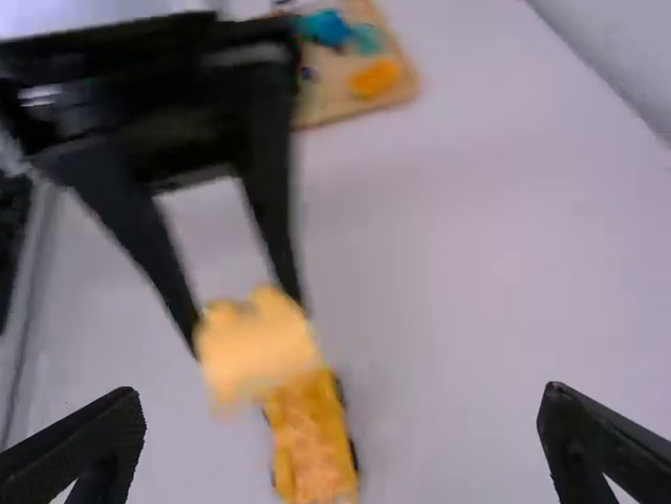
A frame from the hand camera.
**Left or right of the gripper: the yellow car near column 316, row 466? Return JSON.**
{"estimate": "left"}

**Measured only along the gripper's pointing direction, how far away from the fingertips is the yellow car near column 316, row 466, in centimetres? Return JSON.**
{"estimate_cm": 11.6}

